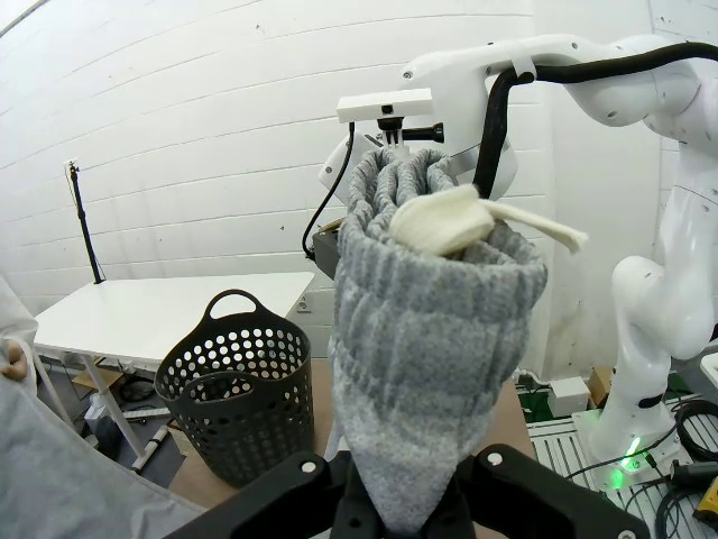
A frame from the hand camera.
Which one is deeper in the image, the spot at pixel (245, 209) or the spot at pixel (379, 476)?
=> the spot at pixel (245, 209)
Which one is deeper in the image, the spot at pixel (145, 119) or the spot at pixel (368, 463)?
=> the spot at pixel (145, 119)
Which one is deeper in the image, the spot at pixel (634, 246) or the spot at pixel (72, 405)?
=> the spot at pixel (72, 405)
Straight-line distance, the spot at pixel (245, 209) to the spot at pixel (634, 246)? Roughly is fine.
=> 6 feet
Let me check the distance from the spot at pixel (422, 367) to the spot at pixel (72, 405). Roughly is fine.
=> 9 feet
